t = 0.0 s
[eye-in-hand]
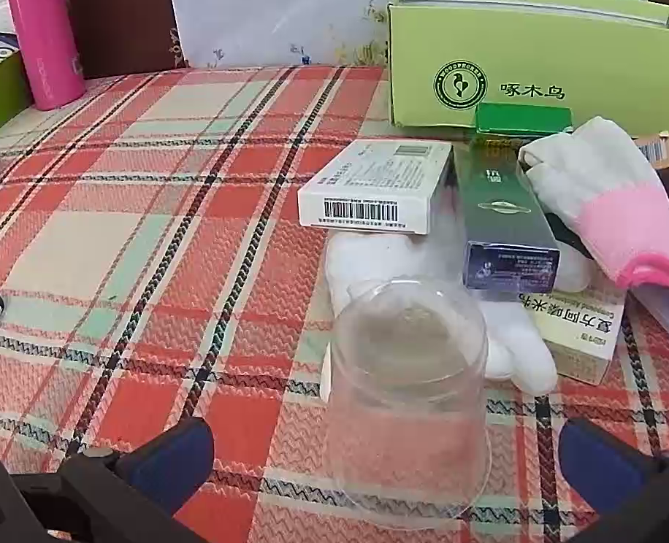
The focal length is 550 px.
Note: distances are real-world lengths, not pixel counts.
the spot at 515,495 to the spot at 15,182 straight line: 43cm
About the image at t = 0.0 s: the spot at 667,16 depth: 41cm
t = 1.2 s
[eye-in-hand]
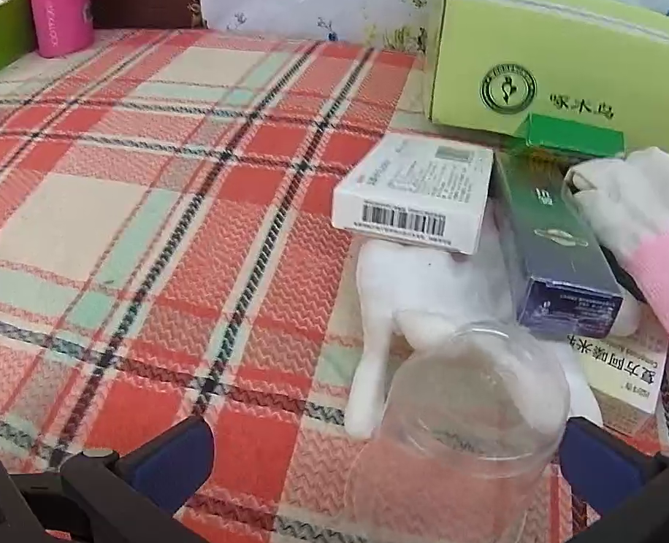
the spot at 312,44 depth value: 48cm
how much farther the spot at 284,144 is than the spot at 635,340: 13cm
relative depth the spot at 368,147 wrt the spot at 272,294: 9cm
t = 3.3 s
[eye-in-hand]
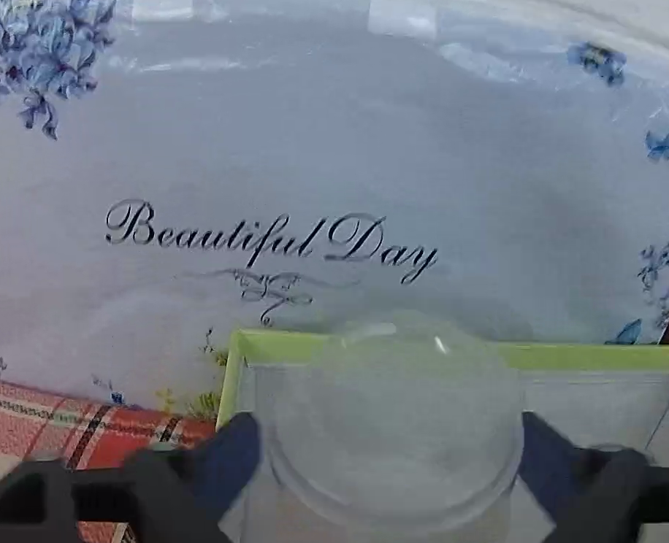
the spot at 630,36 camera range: 23cm
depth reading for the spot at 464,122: 24cm
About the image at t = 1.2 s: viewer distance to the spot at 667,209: 22cm
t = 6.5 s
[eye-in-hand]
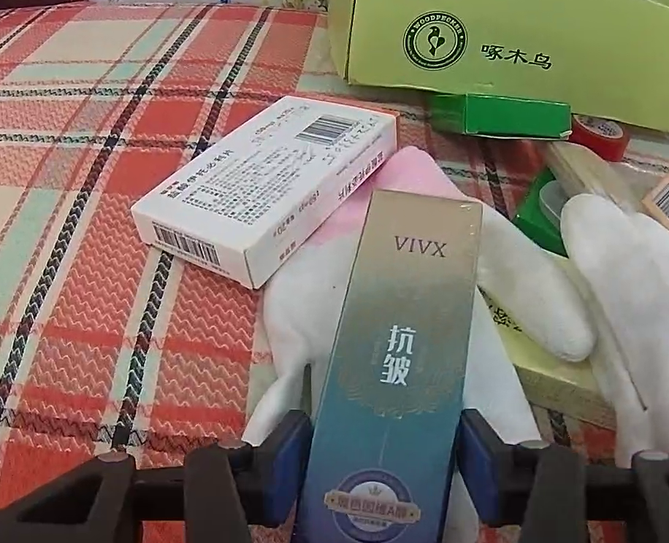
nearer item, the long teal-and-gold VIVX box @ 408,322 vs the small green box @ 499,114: the long teal-and-gold VIVX box
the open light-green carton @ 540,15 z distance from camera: 27cm
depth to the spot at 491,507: 10cm
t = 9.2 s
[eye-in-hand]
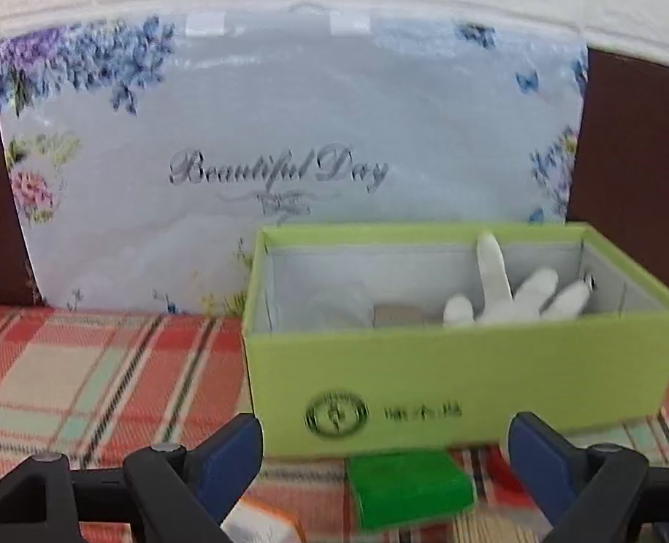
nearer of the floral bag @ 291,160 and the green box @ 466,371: the green box
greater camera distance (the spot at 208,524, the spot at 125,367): the spot at 125,367
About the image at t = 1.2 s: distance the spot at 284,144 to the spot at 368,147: 5cm
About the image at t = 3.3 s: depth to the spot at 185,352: 31cm
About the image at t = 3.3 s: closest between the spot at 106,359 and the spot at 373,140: the spot at 373,140
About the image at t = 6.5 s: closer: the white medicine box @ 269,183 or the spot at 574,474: the spot at 574,474
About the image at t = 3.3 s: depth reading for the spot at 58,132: 24cm
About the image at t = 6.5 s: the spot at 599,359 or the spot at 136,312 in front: the spot at 599,359
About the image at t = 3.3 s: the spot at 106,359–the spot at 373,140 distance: 21cm
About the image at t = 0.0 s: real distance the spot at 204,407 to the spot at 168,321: 6cm
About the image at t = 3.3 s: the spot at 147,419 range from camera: 33cm
